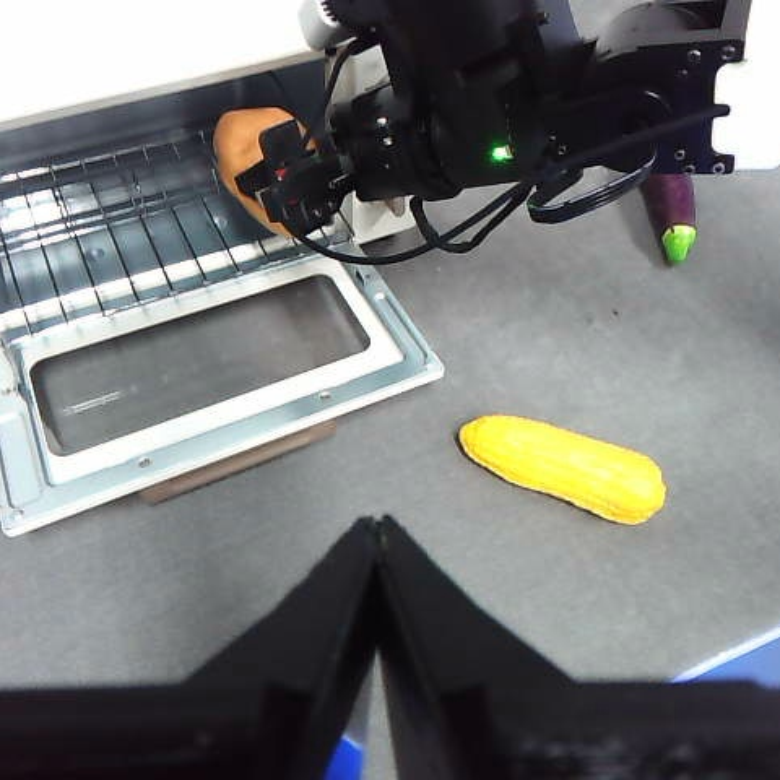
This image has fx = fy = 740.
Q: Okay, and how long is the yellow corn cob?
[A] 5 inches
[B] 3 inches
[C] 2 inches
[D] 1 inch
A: A
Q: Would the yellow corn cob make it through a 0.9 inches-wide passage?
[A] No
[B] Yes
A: A
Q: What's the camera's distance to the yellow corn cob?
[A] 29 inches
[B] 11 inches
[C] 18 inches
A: C
